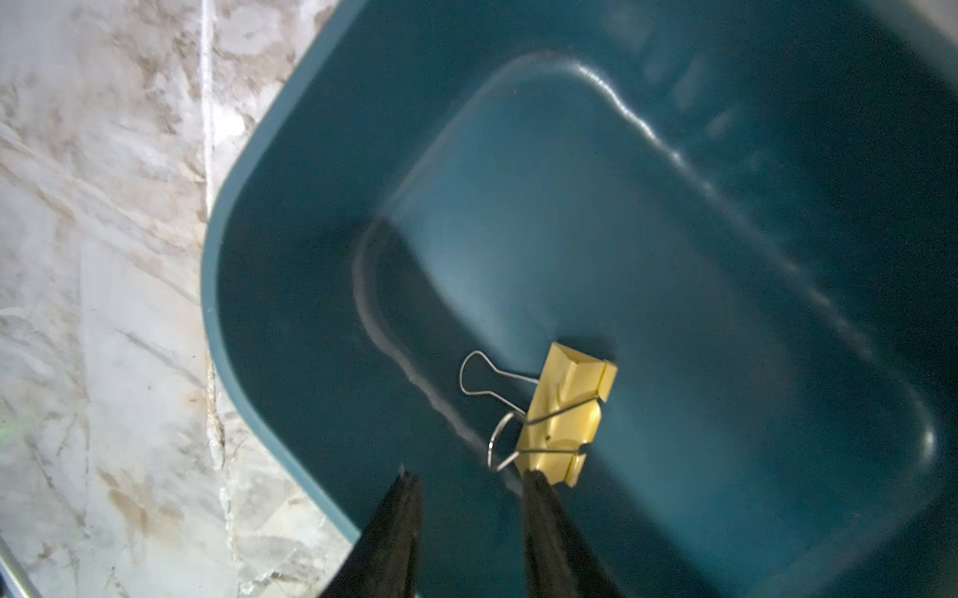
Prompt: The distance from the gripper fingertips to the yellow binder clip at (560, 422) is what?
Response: 50 millimetres

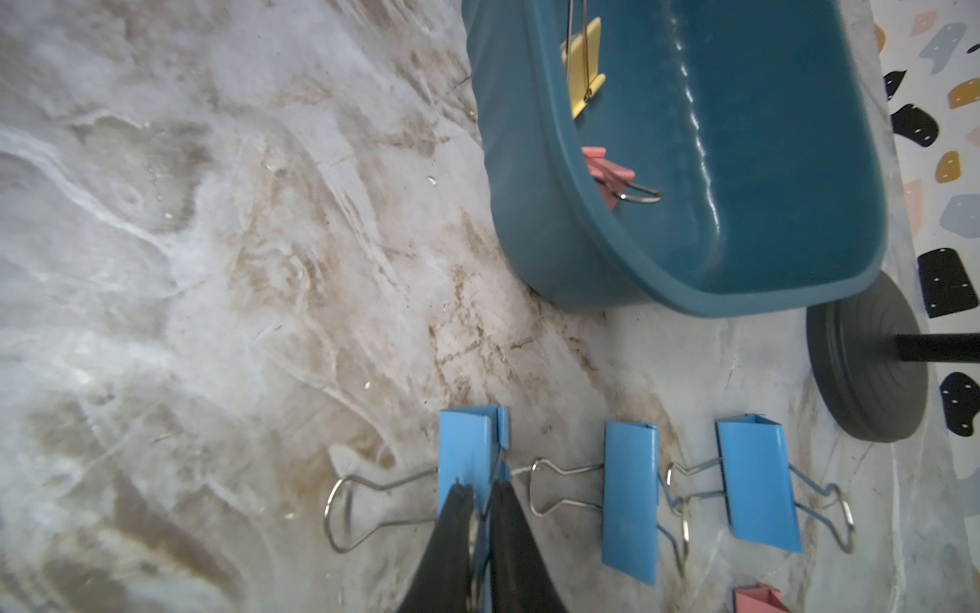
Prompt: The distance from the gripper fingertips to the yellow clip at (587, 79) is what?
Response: 169 millimetres

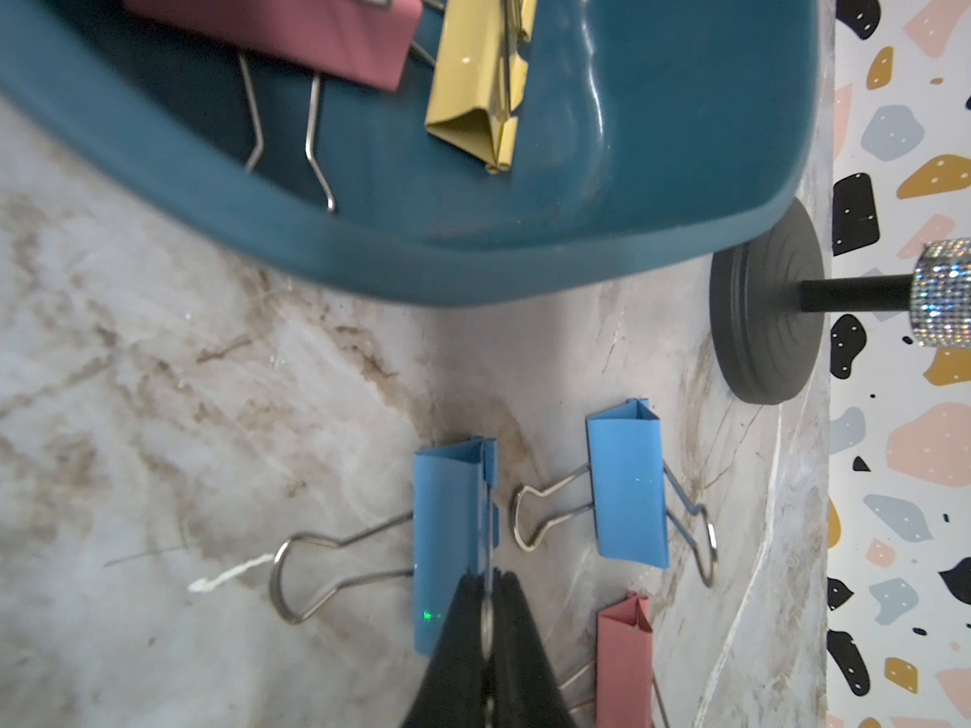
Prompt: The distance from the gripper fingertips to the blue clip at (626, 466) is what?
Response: 71 millimetres

